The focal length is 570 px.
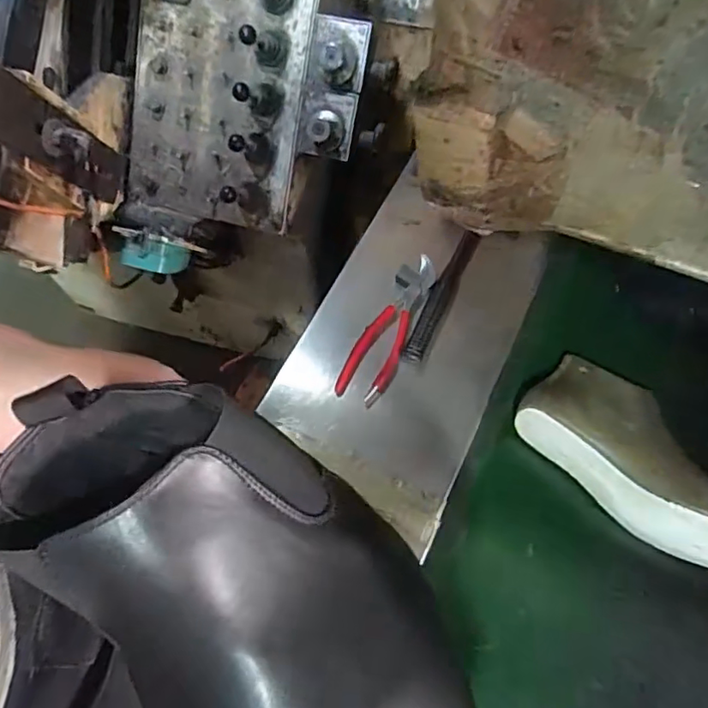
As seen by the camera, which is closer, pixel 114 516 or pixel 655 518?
pixel 114 516

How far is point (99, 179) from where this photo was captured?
29.73 inches

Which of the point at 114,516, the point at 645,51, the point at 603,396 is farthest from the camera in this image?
the point at 603,396

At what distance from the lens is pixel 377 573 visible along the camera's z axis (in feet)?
0.901

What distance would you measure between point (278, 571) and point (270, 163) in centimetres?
63.0

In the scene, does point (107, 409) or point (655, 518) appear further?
point (655, 518)

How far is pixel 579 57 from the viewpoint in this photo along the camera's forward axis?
19.8 cm

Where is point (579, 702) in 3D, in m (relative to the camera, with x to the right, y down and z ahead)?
(0.205, 0.318, 0.516)

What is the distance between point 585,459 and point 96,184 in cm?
68.6

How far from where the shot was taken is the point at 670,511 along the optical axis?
52.0cm

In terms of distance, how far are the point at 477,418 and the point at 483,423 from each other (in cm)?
1.0

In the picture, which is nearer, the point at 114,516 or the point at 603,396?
the point at 114,516

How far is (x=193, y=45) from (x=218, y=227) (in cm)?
24.0

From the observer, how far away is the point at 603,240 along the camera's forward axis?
0.871 feet

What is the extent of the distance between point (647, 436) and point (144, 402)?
500 mm

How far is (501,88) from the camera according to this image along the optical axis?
8.71 inches

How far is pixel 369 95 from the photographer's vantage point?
78.0 cm

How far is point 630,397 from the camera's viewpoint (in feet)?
1.978

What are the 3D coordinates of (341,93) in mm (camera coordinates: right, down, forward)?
(-16, -335, 742)

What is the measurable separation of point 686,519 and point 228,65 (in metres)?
0.754

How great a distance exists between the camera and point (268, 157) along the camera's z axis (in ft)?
2.503

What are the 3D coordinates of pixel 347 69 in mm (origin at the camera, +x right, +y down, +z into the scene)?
(-8, -368, 746)

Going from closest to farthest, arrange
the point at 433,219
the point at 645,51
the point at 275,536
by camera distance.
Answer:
1. the point at 645,51
2. the point at 275,536
3. the point at 433,219
